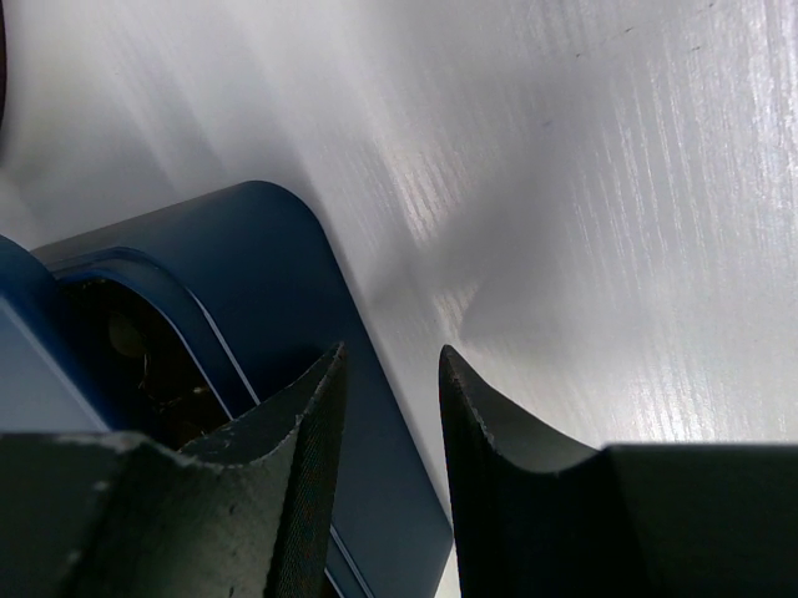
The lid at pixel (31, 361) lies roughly 93 mm from the fingertips.
